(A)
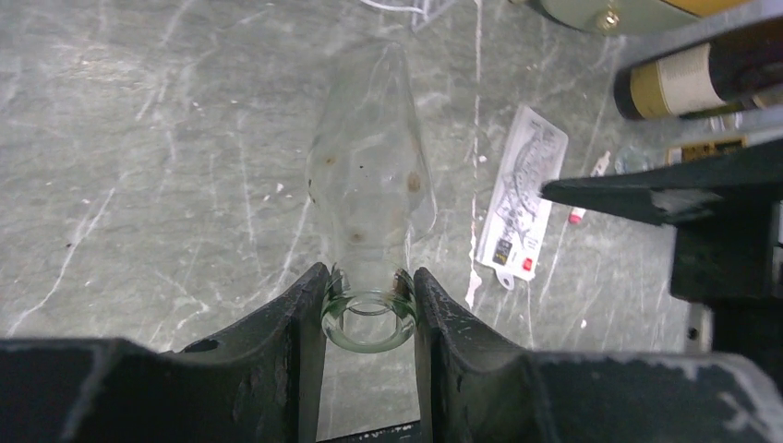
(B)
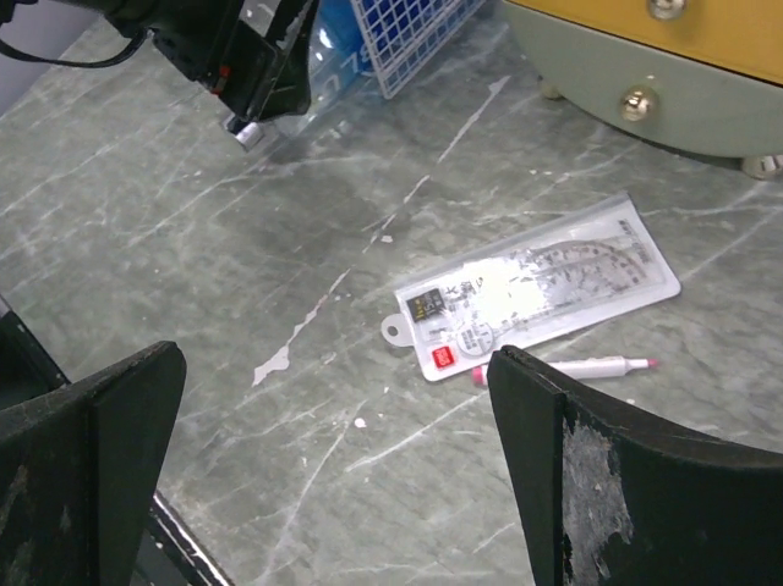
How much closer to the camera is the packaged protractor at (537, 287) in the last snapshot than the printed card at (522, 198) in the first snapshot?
0.062 m
